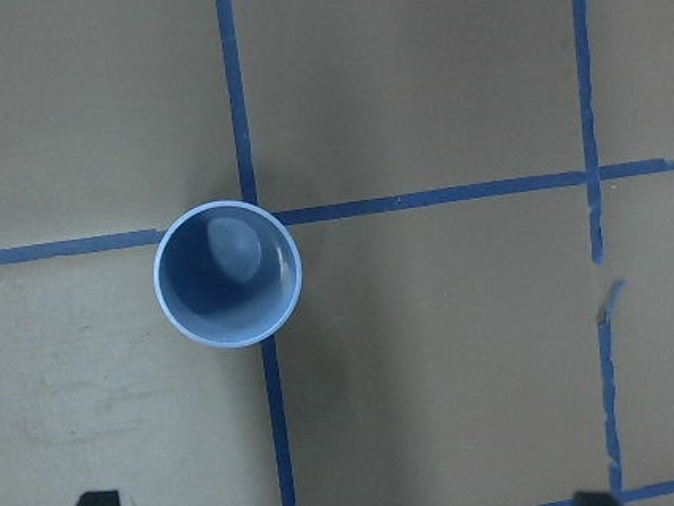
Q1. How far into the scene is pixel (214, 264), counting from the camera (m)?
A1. Maybe 0.49 m.

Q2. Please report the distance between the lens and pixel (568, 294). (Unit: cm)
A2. Somewhere near 53 cm.

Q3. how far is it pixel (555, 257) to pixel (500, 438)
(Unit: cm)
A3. They're about 13 cm apart.

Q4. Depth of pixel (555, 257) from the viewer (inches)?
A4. Somewhere near 21 in.

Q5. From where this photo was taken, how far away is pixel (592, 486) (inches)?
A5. Somewhere near 22 in.

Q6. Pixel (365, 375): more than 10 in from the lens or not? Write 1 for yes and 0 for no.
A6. 1

